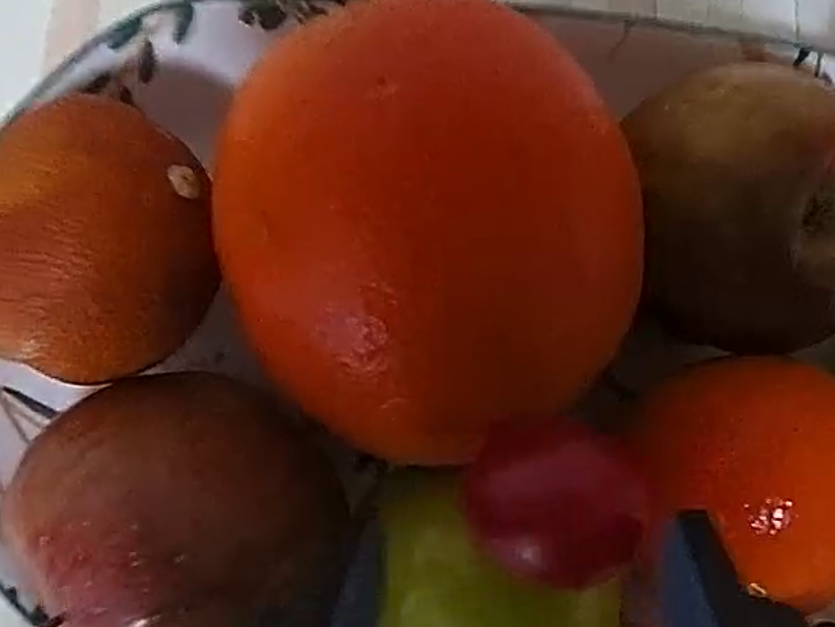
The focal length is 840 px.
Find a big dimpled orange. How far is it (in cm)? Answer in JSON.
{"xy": [430, 221], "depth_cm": 12.0}
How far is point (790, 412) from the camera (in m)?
0.15
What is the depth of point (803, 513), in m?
0.15
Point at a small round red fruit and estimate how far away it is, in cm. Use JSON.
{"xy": [559, 499], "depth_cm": 12.1}
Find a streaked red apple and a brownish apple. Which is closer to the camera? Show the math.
Streaked red apple: pixel (172, 520), depth ≈ 12.4 cm
Brownish apple: pixel (763, 207), depth ≈ 14.9 cm
Comparison: 12.4 < 14.9
Closer to the camera: streaked red apple
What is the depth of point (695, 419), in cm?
15.3
